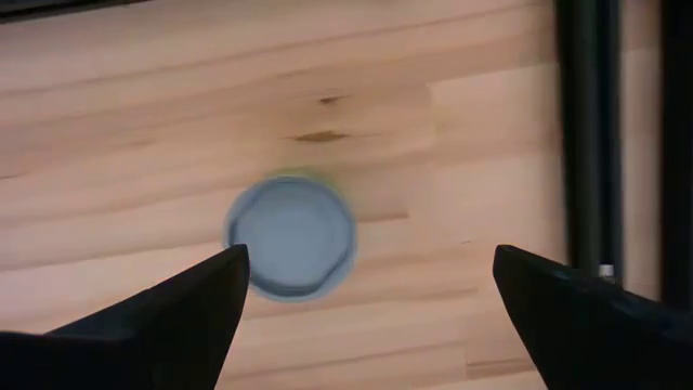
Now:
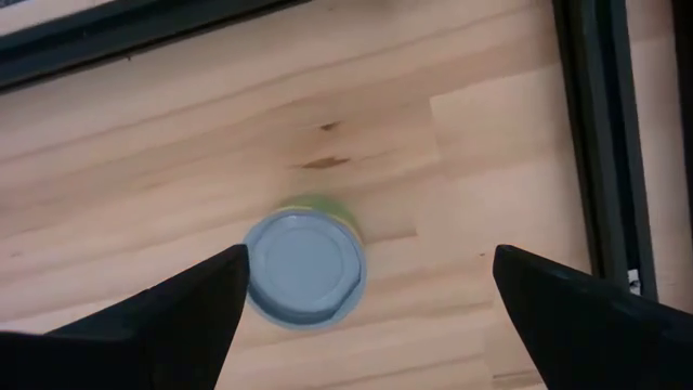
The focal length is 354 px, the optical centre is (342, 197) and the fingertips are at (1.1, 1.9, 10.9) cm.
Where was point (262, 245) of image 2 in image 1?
[253, 212]
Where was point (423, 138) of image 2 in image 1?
[421, 122]
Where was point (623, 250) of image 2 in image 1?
[598, 248]
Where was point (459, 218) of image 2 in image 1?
[449, 205]
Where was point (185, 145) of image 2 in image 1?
[177, 104]
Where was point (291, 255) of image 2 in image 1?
[281, 225]
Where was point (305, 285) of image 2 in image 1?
[293, 258]
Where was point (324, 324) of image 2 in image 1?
[307, 298]
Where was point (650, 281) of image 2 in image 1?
[620, 276]
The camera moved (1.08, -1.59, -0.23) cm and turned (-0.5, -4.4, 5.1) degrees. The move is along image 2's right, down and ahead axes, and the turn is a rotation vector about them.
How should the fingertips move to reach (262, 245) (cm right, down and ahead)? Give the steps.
Same point in image 1: (253, 212)
Lens distortion: small
Without the rotation = (253, 212) rotated by (0.5, 4.4, -5.1) degrees = (283, 215)
Shift in y = 215 - 245 = -30 px
Pixels from centre = 215 - 197 = 18 px
Depth = (focal length × move down - pixels from centre × move ahead) / shift = (354 × (-1.59) - 18 × (-0.23)) / (-30) = (-562.86 - (-4.14)) / (-30) = -558.72 / (-30) = 18.6 cm
Right of the camera = (x - centre x) × depth / focal length = (262 - 342) × 18.6 / 354 = -4.2 cm
Down from the camera = (y - centre y) × depth / focal length = (245 - 197) × 18.6 / 354 = 2.5 cm
From the fingertips = (right, down, depth) - fingertips = (-4.2, 2.5, 18.6) - (1.1, 1.9, 10.9) = (-5.3, 0.6, 7.7) cm
Is that point where the fingertips would close? no
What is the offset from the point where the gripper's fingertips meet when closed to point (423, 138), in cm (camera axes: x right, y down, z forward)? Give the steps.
Same point in image 1: (421, 122)
Lens distortion: small
Without the rotation = (421, 122) rotated by (0.5, 4.4, -5.1) degrees = (443, 109)
Shift in y = 109 - 138 = -29 px
Pixels from centre = 109 - 197 = -88 px
Depth = (focal length × move down - pixels from centre × move ahead) / shift = (354 × (-1.59) - (-88) × (-0.23)) / (-29) = (-562.86 - 20.24) / (-29) = -583.1 / (-29) = 20.1 cm
Right of the camera = (x - centre x) × depth / focal length = (423 - 342) × 20.1 / 354 = 4.6 cm
Down from the camera = (y - centre y) × depth / focal length = (138 - 197) × 20.1 / 354 = -3.4 cm
From the fingertips = (right, down, depth) - fingertips = (4.6, -3.4, 20.1) - (1.1, 1.9, 10.9) = (3.5, -5.3, 9.2) cm
Is that point where the fingertips would close? no
